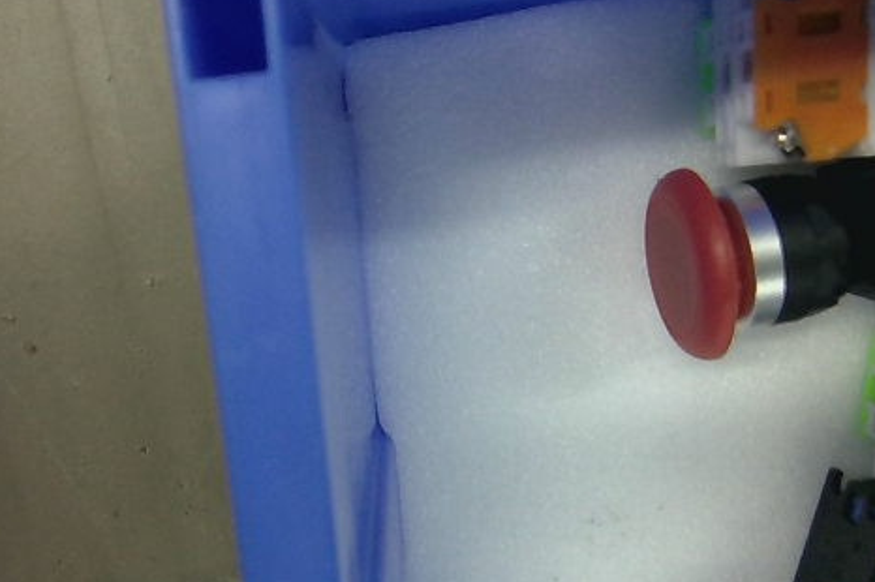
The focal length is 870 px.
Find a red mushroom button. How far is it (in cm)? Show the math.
Location: (716, 265)
Edges: (677, 169), (719, 358)
Span in the image = sqrt((719 - 677)^2 + (358 - 169)^2) = 194 px
Actual span ≈ 3.7 cm
Depth = focal length * actual span / span in the image = 870 * 3.7 / 194 = 16.6 cm
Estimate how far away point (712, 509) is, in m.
0.21
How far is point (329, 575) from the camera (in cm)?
10.0
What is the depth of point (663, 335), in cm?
19.8
